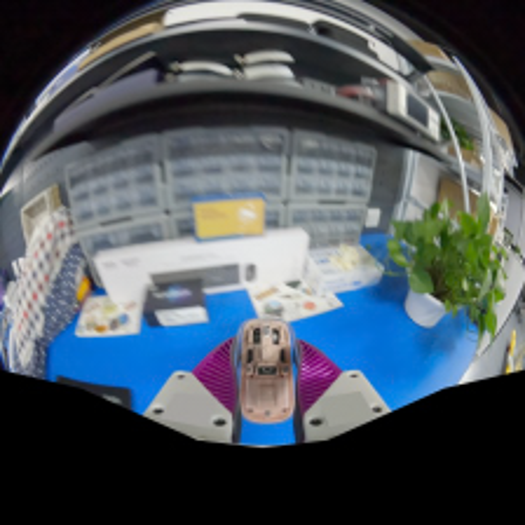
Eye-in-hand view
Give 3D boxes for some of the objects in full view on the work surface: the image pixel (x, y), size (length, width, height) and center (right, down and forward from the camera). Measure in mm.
black box: [179, 301]; [143, 95, 57]; [-193, 96, 432] mm

